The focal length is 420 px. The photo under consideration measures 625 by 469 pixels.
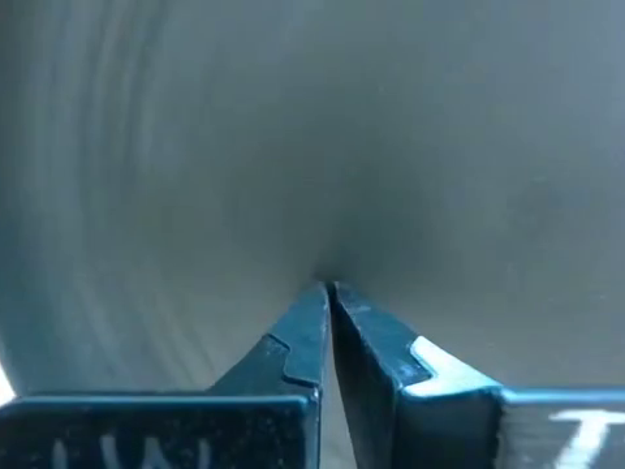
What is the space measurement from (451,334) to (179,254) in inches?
3.30

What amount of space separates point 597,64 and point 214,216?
0.357ft

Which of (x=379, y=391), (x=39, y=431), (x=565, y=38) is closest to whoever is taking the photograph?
(x=39, y=431)

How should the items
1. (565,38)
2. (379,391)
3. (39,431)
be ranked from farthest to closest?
1. (565,38)
2. (379,391)
3. (39,431)

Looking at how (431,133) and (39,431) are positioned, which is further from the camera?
(431,133)

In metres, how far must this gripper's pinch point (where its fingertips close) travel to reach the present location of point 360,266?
0.02

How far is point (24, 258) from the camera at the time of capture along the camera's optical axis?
0.12 meters

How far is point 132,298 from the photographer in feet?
0.42

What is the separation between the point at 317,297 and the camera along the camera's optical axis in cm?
9.4

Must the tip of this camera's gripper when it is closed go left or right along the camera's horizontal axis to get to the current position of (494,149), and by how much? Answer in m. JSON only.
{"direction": "right", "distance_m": 0.043}

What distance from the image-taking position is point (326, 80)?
115 millimetres

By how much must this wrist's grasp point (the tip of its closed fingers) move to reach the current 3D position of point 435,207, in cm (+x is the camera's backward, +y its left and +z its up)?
(-1.1, -2.8, 2.6)

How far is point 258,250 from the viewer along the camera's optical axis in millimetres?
127

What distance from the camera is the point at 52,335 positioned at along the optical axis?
0.13 meters

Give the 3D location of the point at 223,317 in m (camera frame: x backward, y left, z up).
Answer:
(-0.129, 0.027, -0.025)

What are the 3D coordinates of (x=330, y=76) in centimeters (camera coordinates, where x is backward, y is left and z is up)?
(-11.5, -0.5, 4.3)

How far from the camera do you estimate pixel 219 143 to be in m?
0.12

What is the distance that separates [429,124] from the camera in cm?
11.6

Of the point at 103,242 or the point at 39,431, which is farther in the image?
the point at 103,242

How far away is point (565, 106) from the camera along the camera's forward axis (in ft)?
0.37

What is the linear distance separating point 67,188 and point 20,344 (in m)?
0.05

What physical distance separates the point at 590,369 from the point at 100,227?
0.493 ft

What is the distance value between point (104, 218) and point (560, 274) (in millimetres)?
134

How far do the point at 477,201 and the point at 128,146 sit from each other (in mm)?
101

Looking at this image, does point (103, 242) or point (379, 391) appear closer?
point (379, 391)

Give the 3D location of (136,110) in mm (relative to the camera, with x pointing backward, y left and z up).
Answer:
(-118, 50, 35)
